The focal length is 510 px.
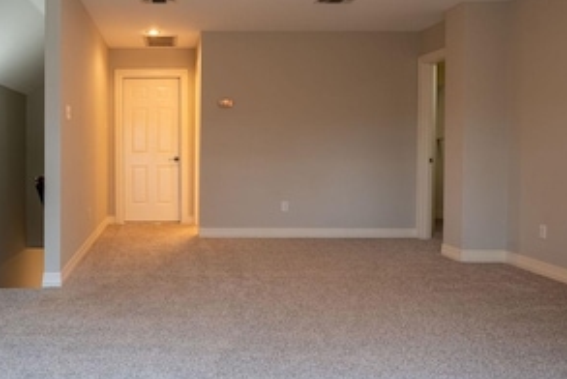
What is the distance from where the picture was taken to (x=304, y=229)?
20.7 ft

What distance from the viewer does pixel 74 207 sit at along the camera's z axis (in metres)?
4.11

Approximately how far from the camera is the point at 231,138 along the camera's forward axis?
6025 mm

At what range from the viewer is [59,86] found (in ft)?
11.6

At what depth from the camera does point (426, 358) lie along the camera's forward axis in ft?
9.33

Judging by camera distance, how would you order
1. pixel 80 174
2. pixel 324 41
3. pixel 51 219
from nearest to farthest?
pixel 51 219 < pixel 80 174 < pixel 324 41

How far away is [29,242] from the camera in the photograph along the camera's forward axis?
24.4 ft

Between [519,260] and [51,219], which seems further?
[519,260]

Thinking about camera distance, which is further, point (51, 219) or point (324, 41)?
point (324, 41)

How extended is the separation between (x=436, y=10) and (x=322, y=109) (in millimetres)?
1546

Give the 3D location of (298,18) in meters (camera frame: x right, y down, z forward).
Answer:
(0.12, -1.82, 5.51)

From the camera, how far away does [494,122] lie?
526cm

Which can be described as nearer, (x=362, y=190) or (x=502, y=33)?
(x=502, y=33)

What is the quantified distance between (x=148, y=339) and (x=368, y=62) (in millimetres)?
4558

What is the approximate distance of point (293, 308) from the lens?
139 inches

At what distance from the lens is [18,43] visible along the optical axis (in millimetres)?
4952

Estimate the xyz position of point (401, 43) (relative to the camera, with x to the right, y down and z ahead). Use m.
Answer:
(1.29, -1.72, 6.38)

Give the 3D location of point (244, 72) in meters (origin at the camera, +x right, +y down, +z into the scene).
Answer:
(-0.49, -1.38, 6.01)

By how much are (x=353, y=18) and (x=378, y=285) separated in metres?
2.89

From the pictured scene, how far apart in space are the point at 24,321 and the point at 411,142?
4.85 m

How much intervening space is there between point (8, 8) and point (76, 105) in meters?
1.14

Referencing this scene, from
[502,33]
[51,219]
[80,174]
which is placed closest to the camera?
[51,219]

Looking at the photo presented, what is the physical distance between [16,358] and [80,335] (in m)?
0.41
